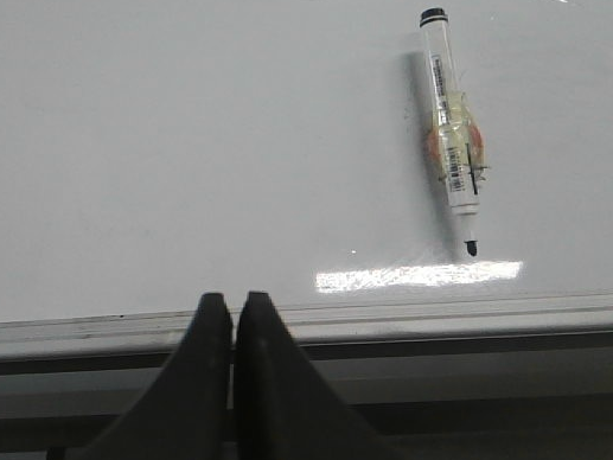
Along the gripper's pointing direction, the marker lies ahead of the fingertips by 19.6 cm.
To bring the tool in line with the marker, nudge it right.
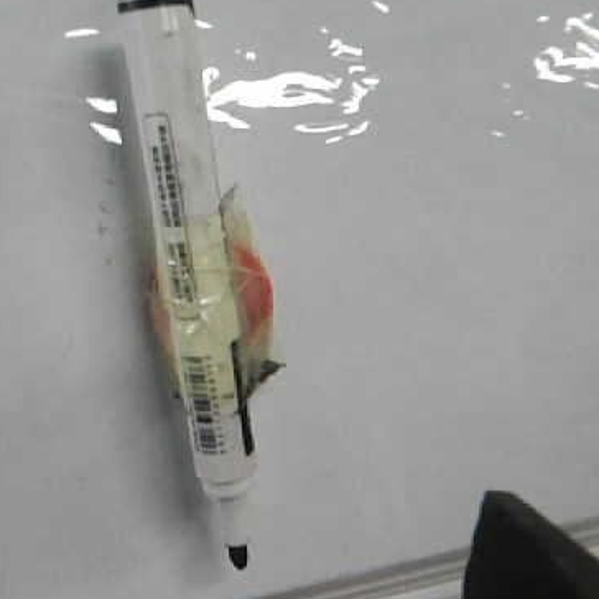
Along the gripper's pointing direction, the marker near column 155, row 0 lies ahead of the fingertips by 7.1 cm.
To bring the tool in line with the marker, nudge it left.
